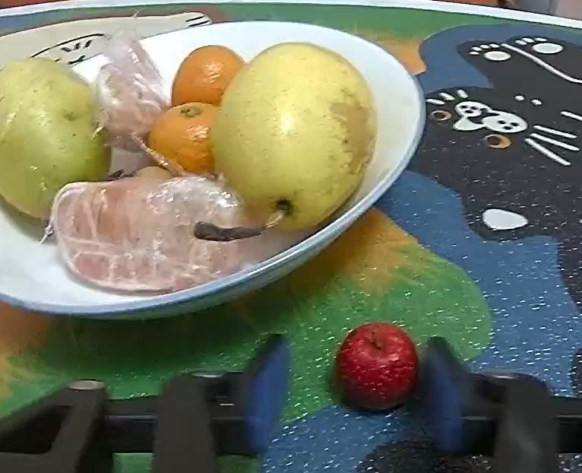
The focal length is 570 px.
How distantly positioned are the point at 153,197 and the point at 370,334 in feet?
0.279

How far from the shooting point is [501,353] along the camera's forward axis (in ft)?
0.555

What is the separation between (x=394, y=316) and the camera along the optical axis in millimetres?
188

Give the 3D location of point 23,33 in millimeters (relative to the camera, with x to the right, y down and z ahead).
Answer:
(-279, -202, 508)

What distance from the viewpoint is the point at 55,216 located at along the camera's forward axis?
0.662 ft

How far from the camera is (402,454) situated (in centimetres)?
15.0

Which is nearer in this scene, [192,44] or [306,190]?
[306,190]

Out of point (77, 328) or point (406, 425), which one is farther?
point (77, 328)

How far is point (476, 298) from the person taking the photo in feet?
0.616

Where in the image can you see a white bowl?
(387, 91)

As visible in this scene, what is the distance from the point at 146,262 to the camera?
0.618ft

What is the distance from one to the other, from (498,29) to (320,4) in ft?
0.472

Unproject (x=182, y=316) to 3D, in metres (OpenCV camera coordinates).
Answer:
(-0.039, 0.029, 0.201)

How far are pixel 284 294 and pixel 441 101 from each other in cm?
15.0

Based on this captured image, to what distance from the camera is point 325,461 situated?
0.500 ft

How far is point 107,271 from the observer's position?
0.194 meters

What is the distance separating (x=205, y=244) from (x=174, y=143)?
6.2 centimetres

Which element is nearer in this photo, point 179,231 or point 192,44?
point 179,231
